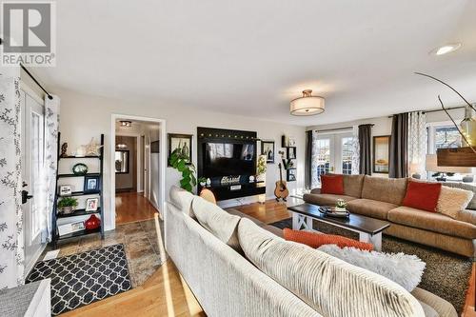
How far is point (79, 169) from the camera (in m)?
3.037
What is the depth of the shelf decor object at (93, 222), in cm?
306.6
